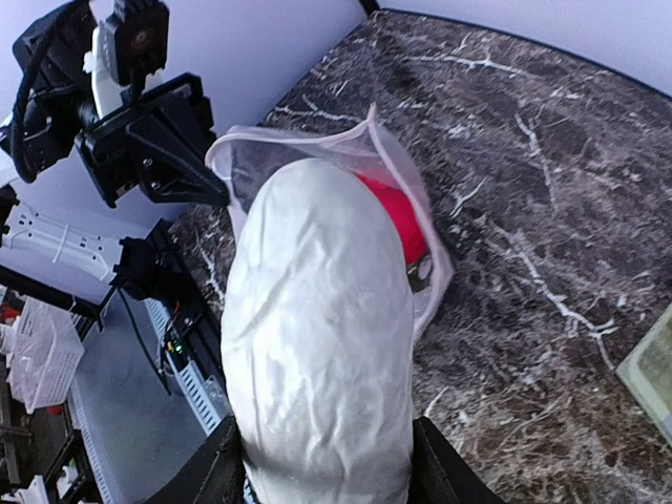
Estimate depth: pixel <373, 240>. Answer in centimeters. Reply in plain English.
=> The camera sees pixel <373, 240> at a depth of 8.4 centimeters.
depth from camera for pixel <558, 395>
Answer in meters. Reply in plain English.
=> The camera sees pixel <558, 395> at a depth of 0.300 meters.
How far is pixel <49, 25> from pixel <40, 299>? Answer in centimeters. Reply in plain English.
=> The Euclidean distance from pixel <49, 25> to pixel <40, 299> measures 68.6 centimeters.
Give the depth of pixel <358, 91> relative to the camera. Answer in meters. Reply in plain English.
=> The z-distance from the camera to pixel <358, 91> is 0.616 meters.
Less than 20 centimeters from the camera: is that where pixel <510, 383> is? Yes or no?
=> No.
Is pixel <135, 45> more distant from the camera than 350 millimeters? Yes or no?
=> No.
